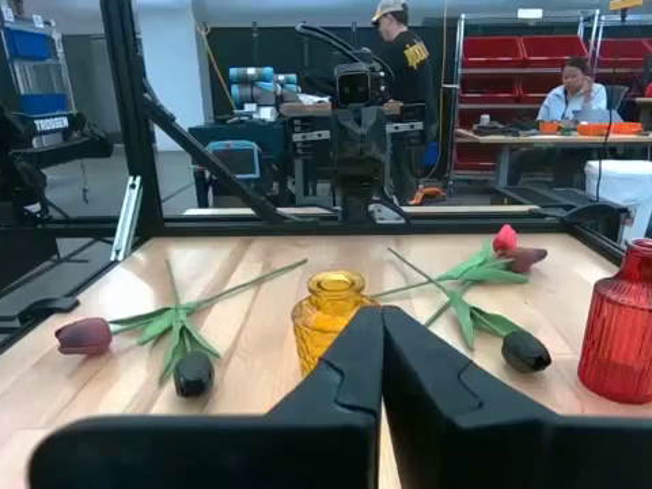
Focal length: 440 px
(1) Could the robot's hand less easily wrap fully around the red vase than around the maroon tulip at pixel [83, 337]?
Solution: yes
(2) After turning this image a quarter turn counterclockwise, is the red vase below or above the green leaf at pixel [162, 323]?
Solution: above
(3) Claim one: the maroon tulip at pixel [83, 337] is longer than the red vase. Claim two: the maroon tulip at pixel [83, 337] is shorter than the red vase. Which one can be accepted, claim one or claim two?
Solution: claim two
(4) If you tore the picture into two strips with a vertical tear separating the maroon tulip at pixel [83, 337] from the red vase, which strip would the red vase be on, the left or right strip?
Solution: right
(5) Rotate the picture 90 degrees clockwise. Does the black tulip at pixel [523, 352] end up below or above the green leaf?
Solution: below
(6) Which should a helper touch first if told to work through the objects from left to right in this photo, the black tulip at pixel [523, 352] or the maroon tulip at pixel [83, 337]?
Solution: the maroon tulip
